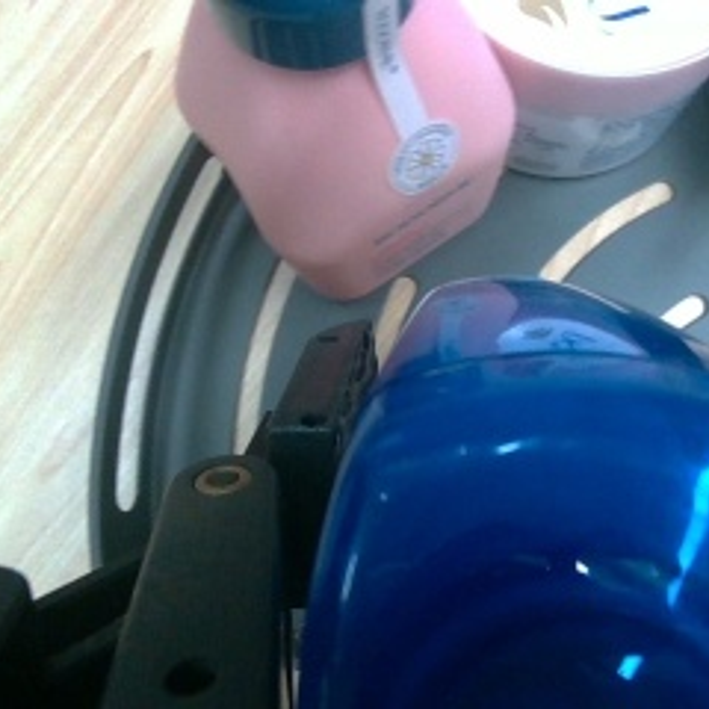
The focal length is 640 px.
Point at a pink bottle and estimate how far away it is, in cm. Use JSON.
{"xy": [358, 137], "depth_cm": 12.2}
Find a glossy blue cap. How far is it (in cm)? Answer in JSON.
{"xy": [296, 33], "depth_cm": 10.0}
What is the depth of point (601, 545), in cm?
6.0
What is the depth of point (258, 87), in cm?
11.5
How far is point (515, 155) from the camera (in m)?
0.204
